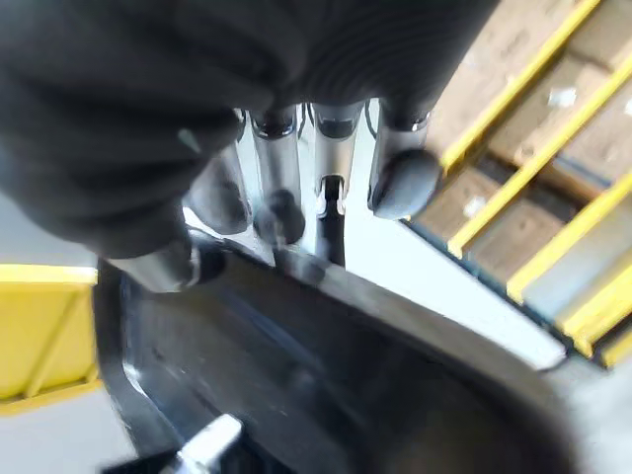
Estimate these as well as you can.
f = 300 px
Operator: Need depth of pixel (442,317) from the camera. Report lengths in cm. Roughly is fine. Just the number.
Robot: 11
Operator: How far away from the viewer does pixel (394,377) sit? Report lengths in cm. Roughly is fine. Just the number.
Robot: 10
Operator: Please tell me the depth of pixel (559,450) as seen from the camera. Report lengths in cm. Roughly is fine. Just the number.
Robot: 8
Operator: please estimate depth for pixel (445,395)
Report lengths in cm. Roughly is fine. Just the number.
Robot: 9
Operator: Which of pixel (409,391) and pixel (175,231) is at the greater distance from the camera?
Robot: pixel (409,391)
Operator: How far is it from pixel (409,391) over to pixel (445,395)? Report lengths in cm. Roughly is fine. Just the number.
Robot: 1
